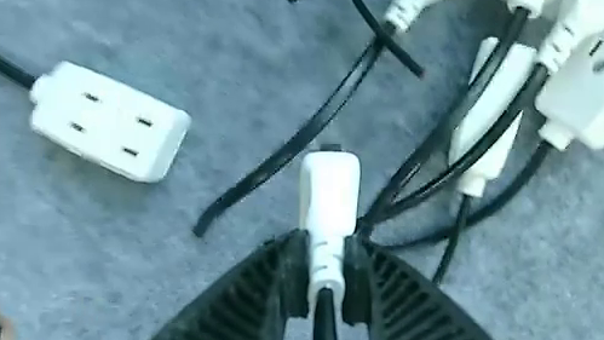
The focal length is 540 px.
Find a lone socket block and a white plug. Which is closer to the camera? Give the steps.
Lone socket block: pixel (110, 120), depth ≈ 20.2 cm
White plug: pixel (329, 191), depth ≈ 13.4 cm
Compare the depths: 13.4 < 20.2
Answer: white plug
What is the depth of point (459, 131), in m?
0.197
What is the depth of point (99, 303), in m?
0.218
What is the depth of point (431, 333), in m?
0.096
